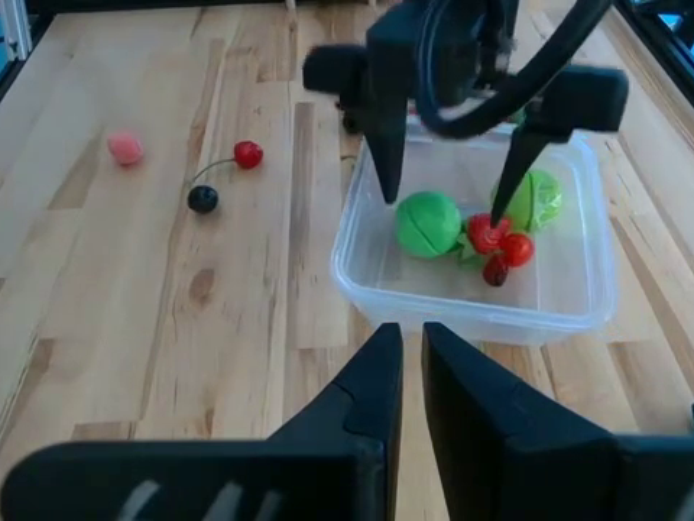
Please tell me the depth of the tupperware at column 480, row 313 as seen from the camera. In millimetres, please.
289mm.

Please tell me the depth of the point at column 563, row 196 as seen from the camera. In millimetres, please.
397mm.

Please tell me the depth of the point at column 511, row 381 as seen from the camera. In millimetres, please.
75mm.

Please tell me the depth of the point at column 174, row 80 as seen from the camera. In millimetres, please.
530mm.

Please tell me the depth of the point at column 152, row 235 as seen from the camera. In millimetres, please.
397mm.

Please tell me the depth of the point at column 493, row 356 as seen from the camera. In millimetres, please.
326mm.

